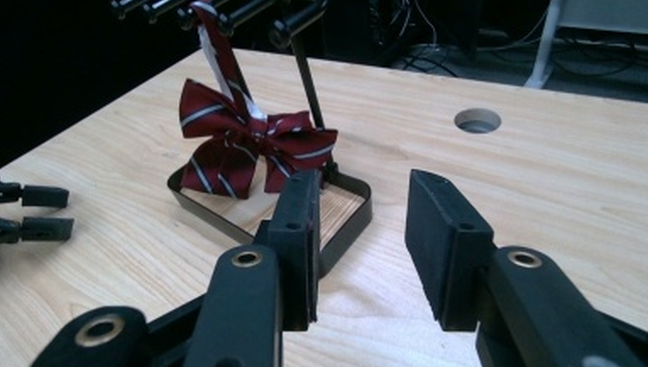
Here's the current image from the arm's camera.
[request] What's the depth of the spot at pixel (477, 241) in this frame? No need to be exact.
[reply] 72 mm
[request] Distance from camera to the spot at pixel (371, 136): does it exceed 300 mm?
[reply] yes
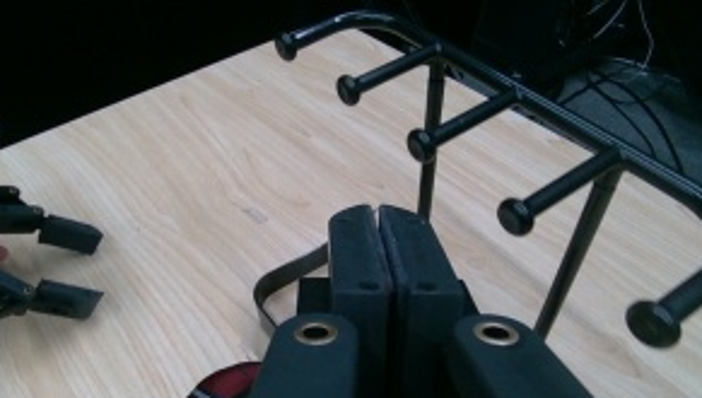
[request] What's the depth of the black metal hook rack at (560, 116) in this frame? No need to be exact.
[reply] 193 mm
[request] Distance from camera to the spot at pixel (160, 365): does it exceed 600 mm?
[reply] no
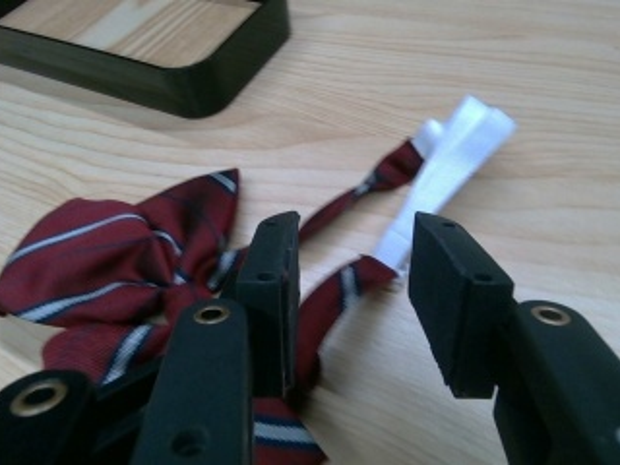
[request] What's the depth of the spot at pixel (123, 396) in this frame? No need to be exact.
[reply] 65 mm
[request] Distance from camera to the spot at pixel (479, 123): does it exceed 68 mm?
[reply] yes
